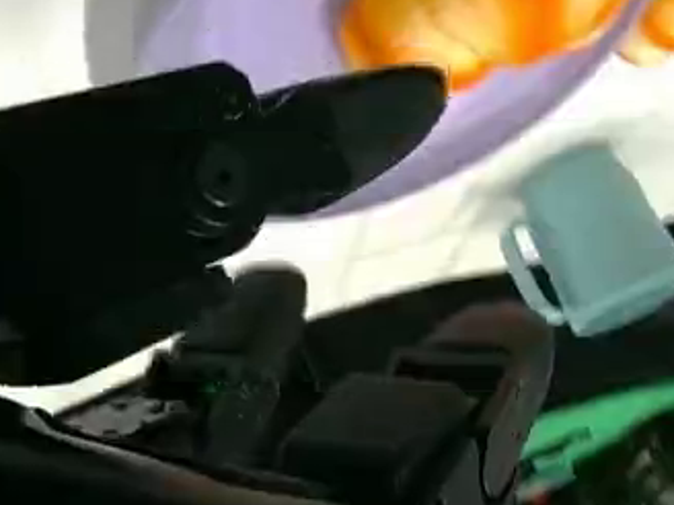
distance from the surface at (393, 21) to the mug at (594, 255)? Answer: 0.244 m.
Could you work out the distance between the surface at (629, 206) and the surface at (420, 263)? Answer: 0.147 m.
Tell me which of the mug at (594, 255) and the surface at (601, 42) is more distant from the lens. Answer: The mug at (594, 255).
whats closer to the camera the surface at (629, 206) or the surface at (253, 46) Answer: The surface at (253, 46).
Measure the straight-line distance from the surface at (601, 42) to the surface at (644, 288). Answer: 0.167 m.
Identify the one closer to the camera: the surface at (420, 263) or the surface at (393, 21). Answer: The surface at (393, 21).
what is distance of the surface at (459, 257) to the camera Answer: 0.565 m.
